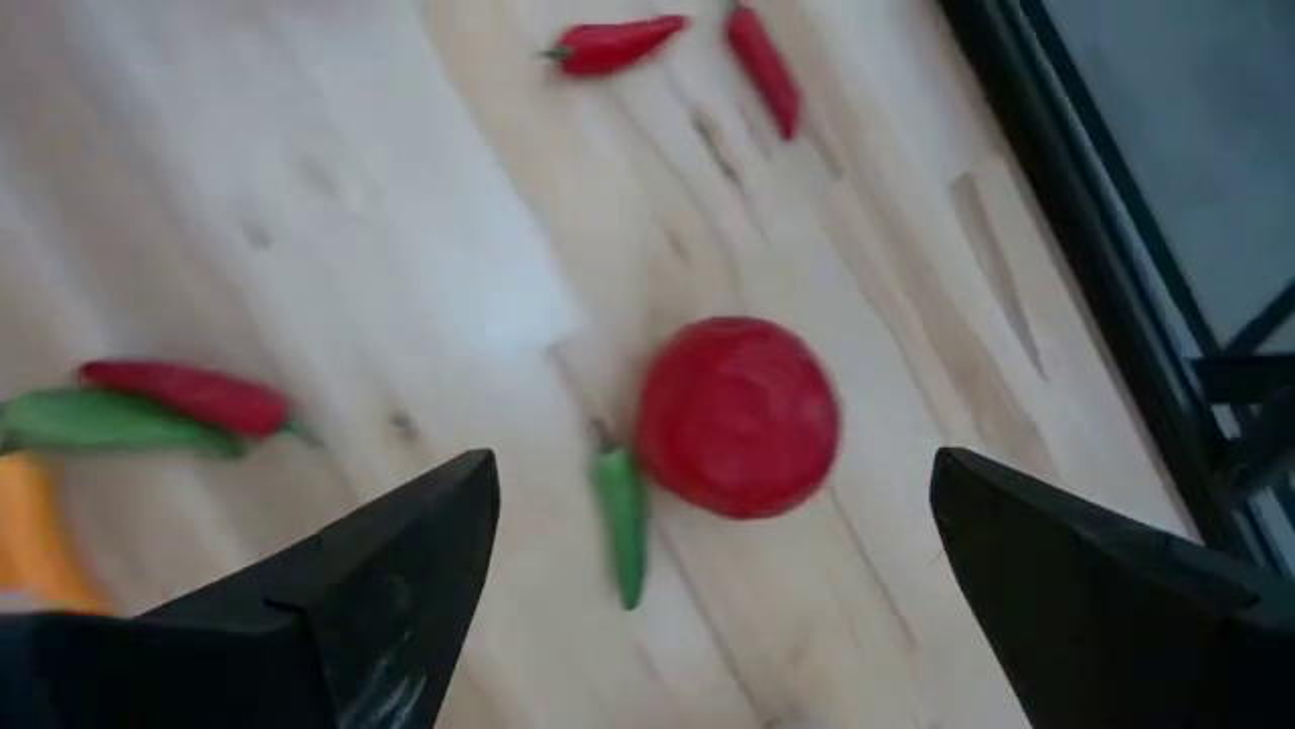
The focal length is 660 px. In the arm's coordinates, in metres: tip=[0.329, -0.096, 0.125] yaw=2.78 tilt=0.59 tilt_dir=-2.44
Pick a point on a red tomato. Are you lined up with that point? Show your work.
Red tomato: pixel (739, 414)
Going straight down, the gripper lands at: (570, 474)
Gap right in the picture ≈ 0.040 m
Gap up in the picture ≈ 0.018 m
Picture right, in the arm's axes = (cos(yaw), sin(yaw)) = (cos(2.78), sin(2.78)) = (-0.935, 0.354)
Picture up, in the arm's axes = (-sin(yaw), cos(yaw)) = (-0.354, -0.935)
Move = gap right × picture right + gap up × picture up = 0.040 × (-0.935, 0.354) + 0.018 × (-0.354, -0.935) = (-0.044, -0.003) m
Goal = tip + move = (0.329, -0.096) + (-0.044, -0.003) = (0.285, -0.099) m
Length of the move = √((-0.044)² + (-0.003)²) = 0.044 m
Lined up (within 0.02 m)? 0.044 ≥ 0.02, so no
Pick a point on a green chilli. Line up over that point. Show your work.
Green chilli: pixel (622, 525)
Going straight down, the gripper lands at: (570, 474)
Gap right in the picture ≈ 0.018 m
Gap up in the picture ≈ -0.017 m
Picture right, in the arm's axes = (cos(yaw), sin(yaw)) = (cos(2.78), sin(2.78)) = (-0.935, 0.354)
Picture up, in the arm's axes = (-sin(yaw), cos(yaw)) = (-0.354, -0.935)
Move = gap right × picture right + gap up × picture up = 0.018 × (-0.935, 0.354) + (-0.017) × (-0.354, -0.935) = (-0.011, 0.022) m
Goal = tip + move = (0.329, -0.096) + (-0.011, 0.022) = (0.318, -0.074) m
Length of the move = √((-0.011)² + 0.022²) = 0.025 m
Lined up already (within 0.02 m)? 0.025 ≥ 0.02, so no
